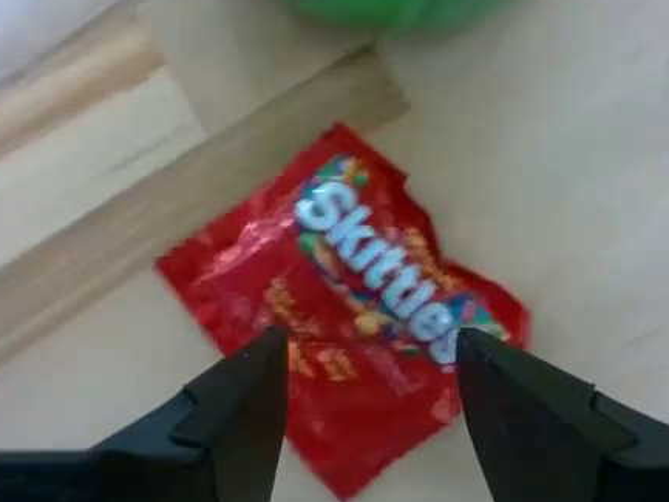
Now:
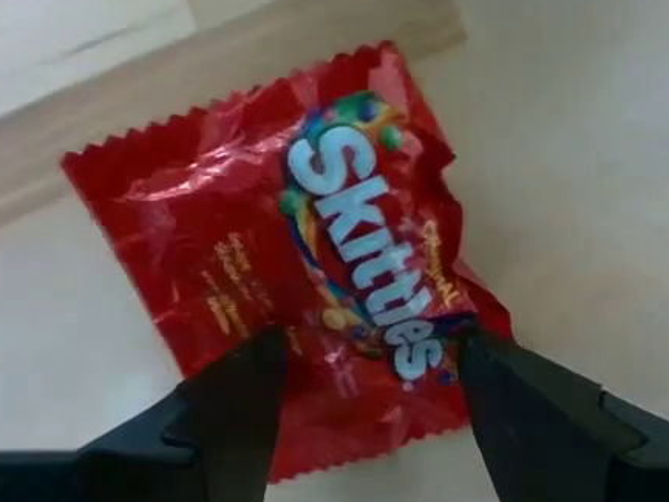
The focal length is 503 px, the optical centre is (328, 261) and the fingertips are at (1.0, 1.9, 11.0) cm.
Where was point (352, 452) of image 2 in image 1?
[408, 445]
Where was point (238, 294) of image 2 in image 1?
[289, 328]
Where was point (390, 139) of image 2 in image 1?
[360, 180]
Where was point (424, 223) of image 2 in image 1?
[406, 229]
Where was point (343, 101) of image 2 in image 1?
[324, 166]
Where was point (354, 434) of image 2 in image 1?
[406, 429]
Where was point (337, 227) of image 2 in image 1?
[344, 248]
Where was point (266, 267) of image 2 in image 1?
[304, 297]
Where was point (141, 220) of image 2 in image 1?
[211, 293]
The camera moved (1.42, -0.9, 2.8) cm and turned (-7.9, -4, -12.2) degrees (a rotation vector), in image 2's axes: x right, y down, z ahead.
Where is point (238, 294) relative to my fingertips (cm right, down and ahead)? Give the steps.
Match in image 1: (289, 328)
Lens distortion: small
With the camera's turn undone = (289, 328) rotated by (7.9, 4, 12.2) degrees = (318, 253)
Disparity in x = 318 - 238 = 80 px
Pixels from centre = 318 - 328 = -10 px
Depth = (focal length · move right - pixels from centre · move ahead) / disparity = (503 · 1.42 - (-10) · 2.8) / 80 = (714.26 - (-28)) / 80 = 742.26 / 80 = 9.3 cm
Right of the camera = (x - centre x) · depth / focal length = (238 - 328) · 9.3 / 503 = -1.7 cm
Down from the camera = (y - centre y) · depth / focal length = (294 - 261) · 9.3 / 503 = 0.6 cm
From the fingertips = (right, down, depth) - fingertips = (-1.7, 0.6, 9.3) - (1.0, 1.9, 11.0) = (-2.7, -1.3, -1.7) cm
Is that point where the fingertips would close? no
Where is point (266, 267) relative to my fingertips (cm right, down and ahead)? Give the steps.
Match in image 1: (304, 297)
Lens distortion: small
With the camera's turn undone = (304, 297) rotated by (7.9, 4, 12.2) degrees = (339, 226)
Disparity in x = 339 - 266 = 73 px
Pixels from centre = 339 - 328 = 11 px
Depth = (focal length · move right - pixels from centre · move ahead) / disparity = (503 · 1.42 - 11 · 2.8) / 73 = (714.26 - 30.8) / 73 = 683.46 / 73 = 9.4 cm
Right of the camera = (x - centre x) · depth / focal length = (266 - 328) · 9.4 / 503 = -1.2 cm
Down from the camera = (y - centre y) · depth / focal length = (267 - 261) · 9.4 / 503 = 0.1 cm
From the fingertips = (right, down, depth) - fingertips = (-1.2, 0.1, 9.4) - (1.0, 1.9, 11.0) = (-2.2, -1.8, -1.6) cm
Is that point where the fingertips would close? no
